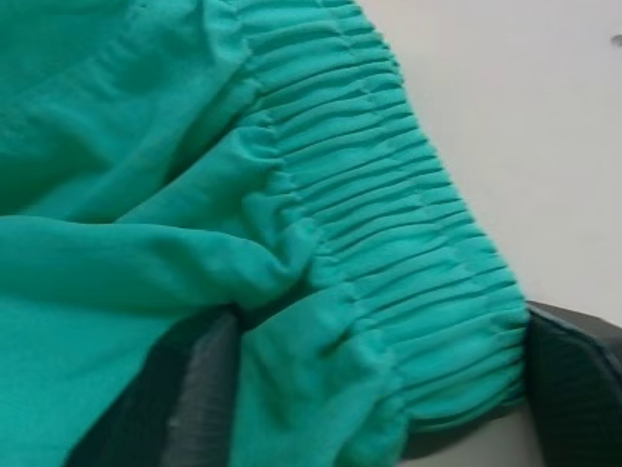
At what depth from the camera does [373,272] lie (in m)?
0.089

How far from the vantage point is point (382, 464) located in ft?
0.262

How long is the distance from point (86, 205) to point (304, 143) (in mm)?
39

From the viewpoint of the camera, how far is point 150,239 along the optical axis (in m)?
0.094

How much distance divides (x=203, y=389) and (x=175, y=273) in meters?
0.026

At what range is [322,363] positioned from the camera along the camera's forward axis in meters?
0.085

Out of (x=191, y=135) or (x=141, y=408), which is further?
(x=191, y=135)

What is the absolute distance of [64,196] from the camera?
3.99 inches

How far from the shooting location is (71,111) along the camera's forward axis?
3.87 inches

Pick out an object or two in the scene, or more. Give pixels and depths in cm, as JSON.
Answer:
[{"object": "gathered waistband", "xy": [402, 260], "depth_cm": 8.9}]

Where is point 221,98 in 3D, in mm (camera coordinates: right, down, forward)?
(-14, -22, 96)

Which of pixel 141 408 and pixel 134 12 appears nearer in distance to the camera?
pixel 141 408

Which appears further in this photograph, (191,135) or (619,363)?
(191,135)

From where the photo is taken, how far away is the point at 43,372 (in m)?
0.095

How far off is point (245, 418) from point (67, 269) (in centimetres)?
3.9

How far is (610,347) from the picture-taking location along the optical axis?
0.070 meters

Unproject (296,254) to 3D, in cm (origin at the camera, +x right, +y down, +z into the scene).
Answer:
(-0.2, 0.3, 8.9)
